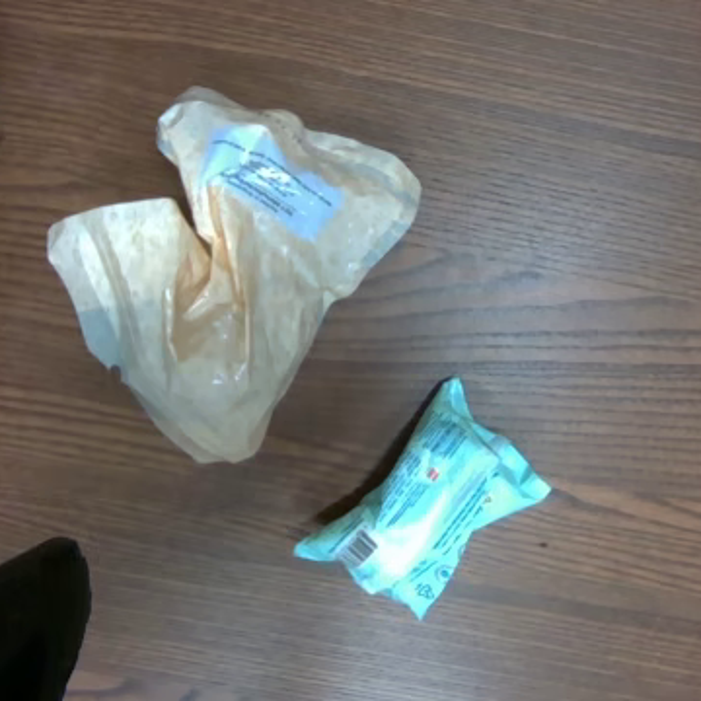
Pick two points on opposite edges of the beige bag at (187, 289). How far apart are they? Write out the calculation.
Real size: about 15.9 cm
Opposite edges: (125, 380), (301, 123)
Size in pixels = sqrt((301 - 125)^2 + (380 - 123)^2) = 311 px
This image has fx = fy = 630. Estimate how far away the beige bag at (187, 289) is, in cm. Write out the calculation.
Depth = focal length * real size / size in pixels = 630 * 15.9 / 311 = 32.2 cm
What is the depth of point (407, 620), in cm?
38.4
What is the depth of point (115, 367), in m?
0.318
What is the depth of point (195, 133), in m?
0.305
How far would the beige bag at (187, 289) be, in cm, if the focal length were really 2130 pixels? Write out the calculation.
Depth = focal length * real size / size in pixels = 2130 * 15.9 / 311 = 108.9 cm
